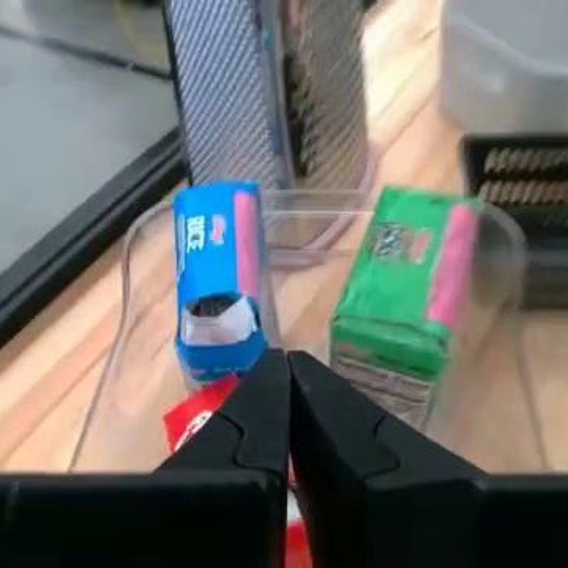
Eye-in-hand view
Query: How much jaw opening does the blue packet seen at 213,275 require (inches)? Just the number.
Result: 1.2
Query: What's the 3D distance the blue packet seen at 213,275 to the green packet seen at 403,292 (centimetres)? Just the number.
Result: 6.3
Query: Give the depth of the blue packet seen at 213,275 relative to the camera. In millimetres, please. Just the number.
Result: 176
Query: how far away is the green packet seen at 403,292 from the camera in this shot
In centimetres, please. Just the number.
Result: 16.8
